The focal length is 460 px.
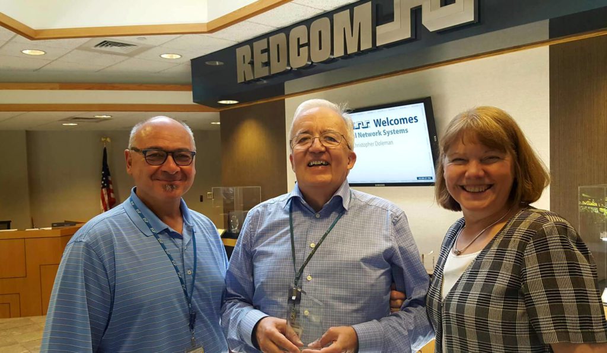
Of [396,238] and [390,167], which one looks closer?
[396,238]

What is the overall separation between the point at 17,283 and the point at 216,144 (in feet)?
18.2

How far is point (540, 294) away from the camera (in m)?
1.10

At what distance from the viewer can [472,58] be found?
12.6 ft

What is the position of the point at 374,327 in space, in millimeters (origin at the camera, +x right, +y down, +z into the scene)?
(221, 472, 1424)

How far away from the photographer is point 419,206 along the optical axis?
4.40 metres

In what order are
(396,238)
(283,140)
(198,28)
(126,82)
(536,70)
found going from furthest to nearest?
(126,82) → (283,140) → (198,28) → (536,70) → (396,238)

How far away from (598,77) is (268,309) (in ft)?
9.63

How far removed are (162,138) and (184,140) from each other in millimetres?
79

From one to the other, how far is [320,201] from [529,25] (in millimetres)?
2234

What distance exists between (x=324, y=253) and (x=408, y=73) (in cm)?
323

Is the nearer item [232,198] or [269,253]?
[269,253]

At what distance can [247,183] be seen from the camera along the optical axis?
20.5 ft

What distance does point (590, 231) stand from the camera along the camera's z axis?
291 centimetres

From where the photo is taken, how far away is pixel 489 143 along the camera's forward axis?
1271 millimetres

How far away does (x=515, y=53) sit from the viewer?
363 cm

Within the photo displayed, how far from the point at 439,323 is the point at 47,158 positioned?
10.0 meters

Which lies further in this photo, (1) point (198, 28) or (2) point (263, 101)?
(2) point (263, 101)

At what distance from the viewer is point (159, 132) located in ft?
5.45

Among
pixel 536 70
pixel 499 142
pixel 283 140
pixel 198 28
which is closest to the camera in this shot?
pixel 499 142

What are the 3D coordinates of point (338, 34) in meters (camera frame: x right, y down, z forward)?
(0.30, -1.24, 3.96)

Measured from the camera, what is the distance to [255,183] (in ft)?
20.1

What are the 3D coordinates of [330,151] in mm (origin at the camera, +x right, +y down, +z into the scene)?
(92, -86, 1564)
